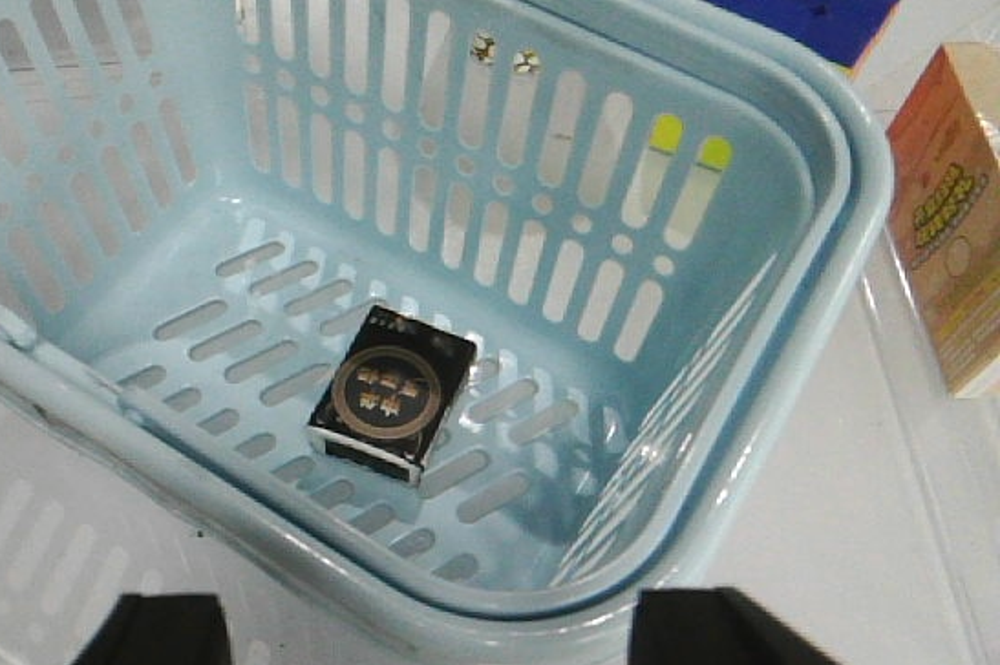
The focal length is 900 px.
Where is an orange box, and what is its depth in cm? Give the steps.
Location: (946, 134)
Endpoints: (944, 46), (944, 375)
Span in pixels = 375 - 46 = 329 px
True span: about 16.1 cm
Depth = focal length * true span / span in pixels = 900 * 16.1 / 329 = 44.0 cm
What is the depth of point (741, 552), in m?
0.406
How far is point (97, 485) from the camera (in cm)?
41.3
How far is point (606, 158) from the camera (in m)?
0.344
